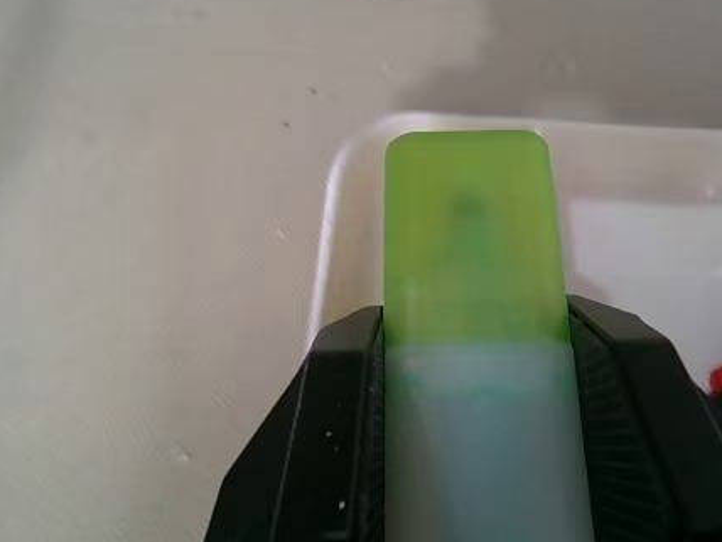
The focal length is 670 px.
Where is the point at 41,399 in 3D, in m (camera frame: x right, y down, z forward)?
(-0.061, 0.025, 0.132)

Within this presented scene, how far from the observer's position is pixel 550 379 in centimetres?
8.4

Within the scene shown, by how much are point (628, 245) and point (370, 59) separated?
80 mm

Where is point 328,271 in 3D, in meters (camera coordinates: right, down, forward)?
(-0.006, 0.000, 0.135)

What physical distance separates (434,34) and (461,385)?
117 mm

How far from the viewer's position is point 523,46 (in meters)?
0.170

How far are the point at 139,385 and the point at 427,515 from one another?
73 mm

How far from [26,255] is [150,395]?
0.044 meters

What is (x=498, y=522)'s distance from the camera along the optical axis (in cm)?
7.8

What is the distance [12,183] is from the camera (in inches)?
6.15

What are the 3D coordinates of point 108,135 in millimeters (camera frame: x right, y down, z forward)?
(-59, -32, 161)

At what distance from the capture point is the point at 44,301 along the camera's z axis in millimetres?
142

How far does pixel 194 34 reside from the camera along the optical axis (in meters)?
0.175

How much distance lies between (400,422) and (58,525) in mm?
74

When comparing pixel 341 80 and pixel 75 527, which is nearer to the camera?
pixel 75 527

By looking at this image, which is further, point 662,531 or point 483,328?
point 483,328

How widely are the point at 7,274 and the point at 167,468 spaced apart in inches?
2.23

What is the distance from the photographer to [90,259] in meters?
0.146

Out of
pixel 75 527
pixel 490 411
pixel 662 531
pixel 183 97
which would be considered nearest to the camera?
pixel 662 531

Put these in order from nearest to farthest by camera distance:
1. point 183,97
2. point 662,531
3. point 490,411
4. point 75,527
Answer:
point 662,531 → point 490,411 → point 75,527 → point 183,97

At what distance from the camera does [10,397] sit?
0.435 ft

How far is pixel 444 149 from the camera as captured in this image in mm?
104

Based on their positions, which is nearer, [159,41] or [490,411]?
[490,411]
